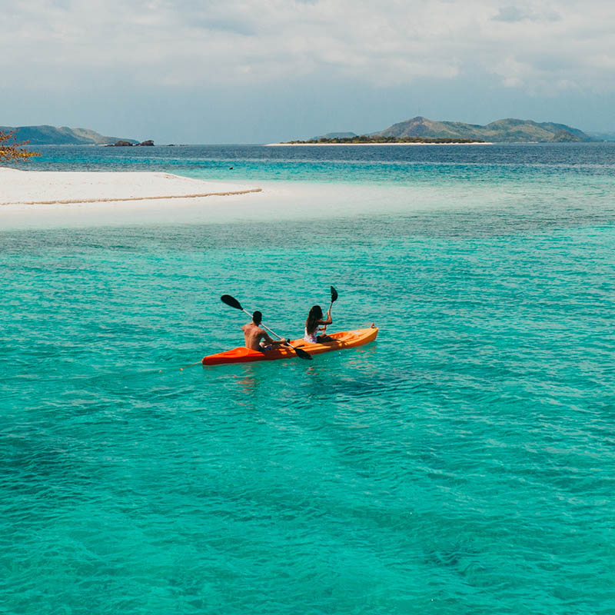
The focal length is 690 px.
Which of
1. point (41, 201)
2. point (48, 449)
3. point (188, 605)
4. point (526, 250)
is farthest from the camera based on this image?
point (41, 201)

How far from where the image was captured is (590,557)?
9.88 metres

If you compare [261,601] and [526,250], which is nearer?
[261,601]

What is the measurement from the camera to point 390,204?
56.0 meters

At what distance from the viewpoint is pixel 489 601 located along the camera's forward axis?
8.99 m

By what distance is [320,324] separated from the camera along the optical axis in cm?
2014

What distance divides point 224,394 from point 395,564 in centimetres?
740

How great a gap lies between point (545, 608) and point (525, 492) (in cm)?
285

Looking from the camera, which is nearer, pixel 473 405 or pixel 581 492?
pixel 581 492

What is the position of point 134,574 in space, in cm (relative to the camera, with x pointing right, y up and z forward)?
(-242, -373, 956)

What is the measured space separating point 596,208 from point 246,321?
40.0m

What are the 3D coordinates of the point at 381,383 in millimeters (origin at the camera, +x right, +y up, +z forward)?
(1798, -1854, 16609)

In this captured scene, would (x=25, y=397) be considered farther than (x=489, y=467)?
Yes

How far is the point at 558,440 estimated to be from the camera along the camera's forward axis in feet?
43.9

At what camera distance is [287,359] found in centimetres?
1852

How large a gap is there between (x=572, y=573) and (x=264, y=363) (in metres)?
10.2

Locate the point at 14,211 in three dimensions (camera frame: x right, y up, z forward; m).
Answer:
(-20.09, 6.61, 46.94)

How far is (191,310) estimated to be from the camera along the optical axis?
23.4 m

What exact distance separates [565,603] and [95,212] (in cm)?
4371

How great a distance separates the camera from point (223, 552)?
10031 millimetres

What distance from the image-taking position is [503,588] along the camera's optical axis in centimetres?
924

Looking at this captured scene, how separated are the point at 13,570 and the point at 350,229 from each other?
33.6 meters

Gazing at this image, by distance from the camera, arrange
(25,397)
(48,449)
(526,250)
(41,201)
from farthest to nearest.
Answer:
(41,201) > (526,250) > (25,397) > (48,449)
